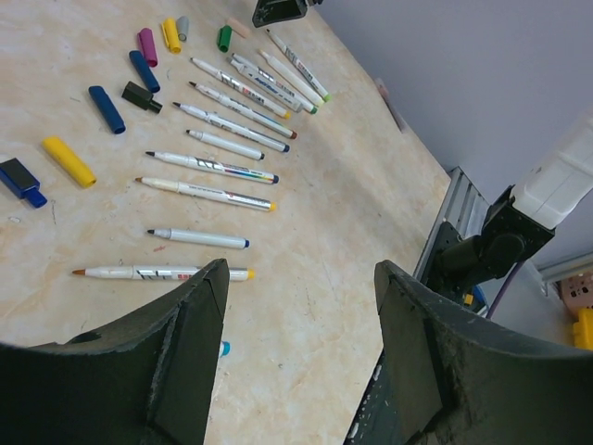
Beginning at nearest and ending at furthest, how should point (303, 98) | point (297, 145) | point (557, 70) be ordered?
point (297, 145)
point (303, 98)
point (557, 70)

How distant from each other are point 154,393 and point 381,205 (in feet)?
1.508

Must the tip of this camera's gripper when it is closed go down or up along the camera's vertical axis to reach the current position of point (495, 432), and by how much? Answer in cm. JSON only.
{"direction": "down", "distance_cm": 1.7}

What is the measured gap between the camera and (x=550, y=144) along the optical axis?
655 mm

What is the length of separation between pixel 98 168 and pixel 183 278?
0.108 m

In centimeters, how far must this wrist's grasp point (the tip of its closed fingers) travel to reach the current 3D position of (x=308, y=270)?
22.0

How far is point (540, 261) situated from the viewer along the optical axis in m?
0.772

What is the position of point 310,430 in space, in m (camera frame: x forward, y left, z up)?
(0.292, -0.008, -0.168)

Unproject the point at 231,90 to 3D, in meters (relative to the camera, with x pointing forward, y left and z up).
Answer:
(0.417, 0.081, 0.153)

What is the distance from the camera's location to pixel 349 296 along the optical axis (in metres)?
0.388

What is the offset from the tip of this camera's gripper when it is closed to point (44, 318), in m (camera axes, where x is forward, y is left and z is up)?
(0.067, 0.156, -0.039)

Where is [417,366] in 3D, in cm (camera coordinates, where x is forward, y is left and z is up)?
(9.4, -3.0, -3.7)

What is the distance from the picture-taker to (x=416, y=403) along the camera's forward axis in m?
0.095

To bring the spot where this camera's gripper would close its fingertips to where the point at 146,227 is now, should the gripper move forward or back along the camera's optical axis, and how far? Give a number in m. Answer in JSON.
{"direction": "forward", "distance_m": 0.132}

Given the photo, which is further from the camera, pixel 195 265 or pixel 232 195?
pixel 232 195

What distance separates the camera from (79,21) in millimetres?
328

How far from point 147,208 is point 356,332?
0.233 metres

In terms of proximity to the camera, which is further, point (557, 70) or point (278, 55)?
point (557, 70)

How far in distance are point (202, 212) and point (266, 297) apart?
9.4cm

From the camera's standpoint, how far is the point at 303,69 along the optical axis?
1.728 ft

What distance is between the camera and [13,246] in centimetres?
22.3

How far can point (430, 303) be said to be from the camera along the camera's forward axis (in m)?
0.096

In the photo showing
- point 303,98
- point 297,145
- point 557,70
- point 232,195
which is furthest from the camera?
point 557,70

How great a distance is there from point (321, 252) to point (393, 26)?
1.680 feet

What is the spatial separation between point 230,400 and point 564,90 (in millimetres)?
702

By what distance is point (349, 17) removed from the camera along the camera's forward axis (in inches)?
27.49
